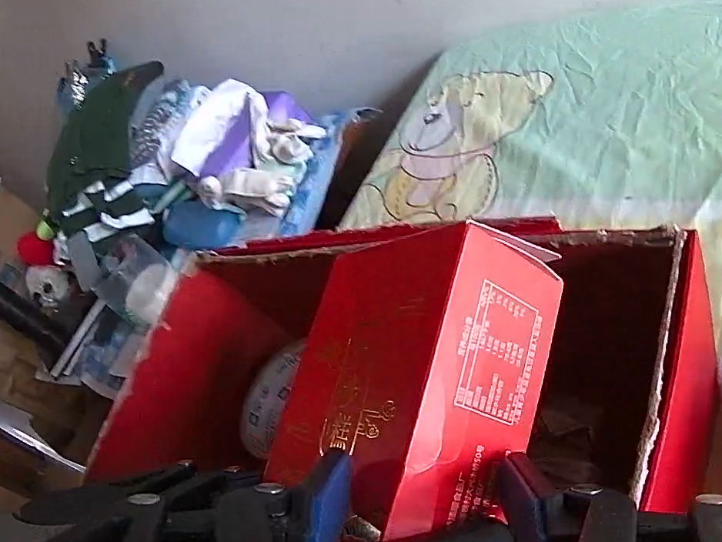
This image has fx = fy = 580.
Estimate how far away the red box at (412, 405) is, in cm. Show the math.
True size ≈ 7.4 cm
Edge pixels: (374, 524), (472, 223)
Size in the image = √((472 − 374)² + (524 − 223)²) = 317 px
Distance from the camera = focal length × true size ÷ size in the image = 580 × 7.4 ÷ 317 = 13.5 cm
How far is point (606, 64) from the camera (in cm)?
46.5
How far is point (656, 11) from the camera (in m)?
0.474
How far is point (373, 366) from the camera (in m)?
0.141
